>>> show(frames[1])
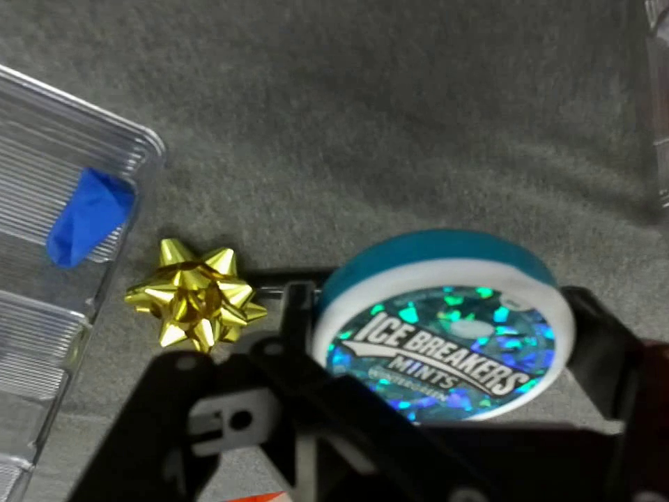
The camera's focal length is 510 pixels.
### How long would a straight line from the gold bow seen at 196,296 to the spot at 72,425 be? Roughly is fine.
19 centimeters

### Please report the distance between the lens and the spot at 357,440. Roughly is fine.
8 centimeters

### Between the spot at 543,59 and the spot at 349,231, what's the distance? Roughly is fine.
11 centimeters

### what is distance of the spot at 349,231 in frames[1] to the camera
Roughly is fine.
26 centimeters

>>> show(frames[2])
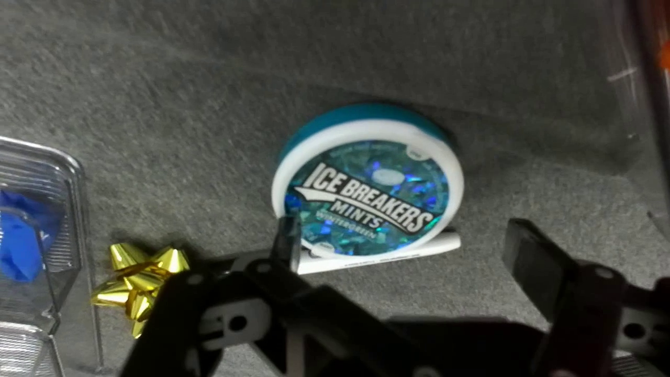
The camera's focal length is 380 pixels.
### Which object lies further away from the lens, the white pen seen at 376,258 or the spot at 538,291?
the white pen seen at 376,258

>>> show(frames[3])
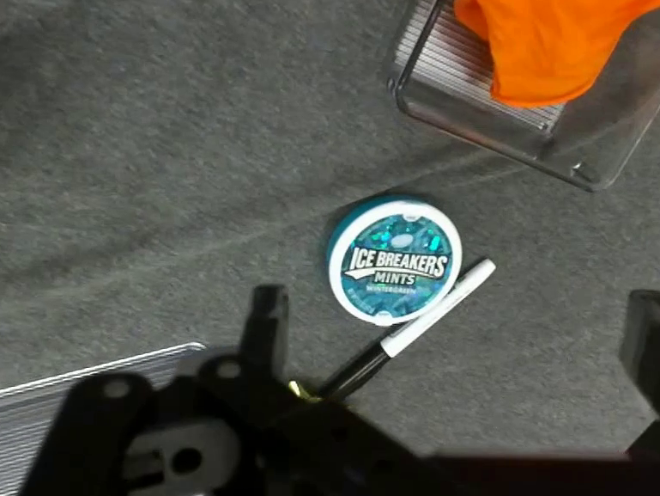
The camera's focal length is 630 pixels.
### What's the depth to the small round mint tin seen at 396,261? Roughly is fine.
36 centimeters

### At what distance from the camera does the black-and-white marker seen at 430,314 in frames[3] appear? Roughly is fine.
39 centimeters

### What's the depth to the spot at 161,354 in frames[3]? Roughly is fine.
38 centimeters

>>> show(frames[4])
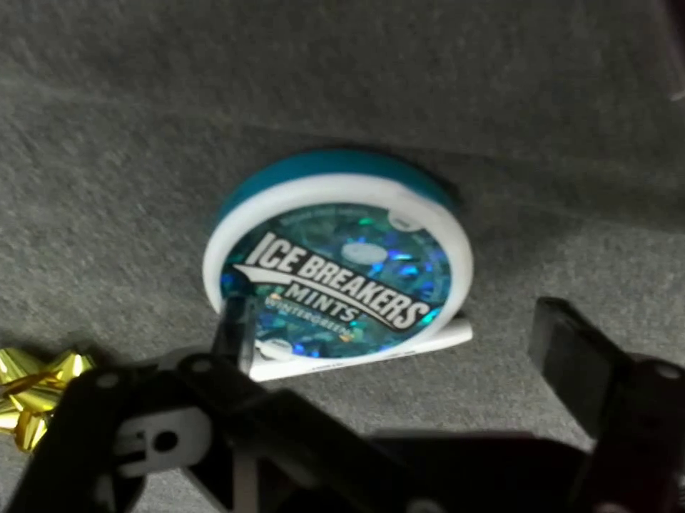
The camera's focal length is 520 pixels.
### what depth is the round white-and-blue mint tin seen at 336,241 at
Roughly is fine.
15 centimeters

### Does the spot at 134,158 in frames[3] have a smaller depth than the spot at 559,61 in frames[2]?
no

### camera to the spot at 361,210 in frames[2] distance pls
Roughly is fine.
16 centimeters

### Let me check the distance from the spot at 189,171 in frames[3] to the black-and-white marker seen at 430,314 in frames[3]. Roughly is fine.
17 centimeters

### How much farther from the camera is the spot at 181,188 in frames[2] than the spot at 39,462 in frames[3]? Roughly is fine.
9 centimeters

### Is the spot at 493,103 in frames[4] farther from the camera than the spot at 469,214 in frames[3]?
no

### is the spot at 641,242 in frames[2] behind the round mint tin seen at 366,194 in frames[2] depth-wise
yes

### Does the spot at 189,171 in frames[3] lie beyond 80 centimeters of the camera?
no

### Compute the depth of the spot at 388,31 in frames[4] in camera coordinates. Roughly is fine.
12 centimeters

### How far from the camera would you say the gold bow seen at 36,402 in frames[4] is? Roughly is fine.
19 centimeters

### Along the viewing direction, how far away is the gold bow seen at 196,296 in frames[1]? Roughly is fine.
25 centimeters

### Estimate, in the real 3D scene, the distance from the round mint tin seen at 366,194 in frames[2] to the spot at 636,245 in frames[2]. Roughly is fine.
17 centimeters

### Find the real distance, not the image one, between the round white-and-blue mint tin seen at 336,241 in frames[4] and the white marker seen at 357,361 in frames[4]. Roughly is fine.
7 centimeters

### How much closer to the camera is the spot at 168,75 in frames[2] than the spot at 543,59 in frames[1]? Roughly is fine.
6 centimeters

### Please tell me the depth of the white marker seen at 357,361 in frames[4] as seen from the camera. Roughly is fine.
20 centimeters

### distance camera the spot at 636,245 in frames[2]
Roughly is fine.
21 centimeters

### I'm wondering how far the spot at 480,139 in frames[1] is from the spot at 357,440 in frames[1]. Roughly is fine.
17 centimeters

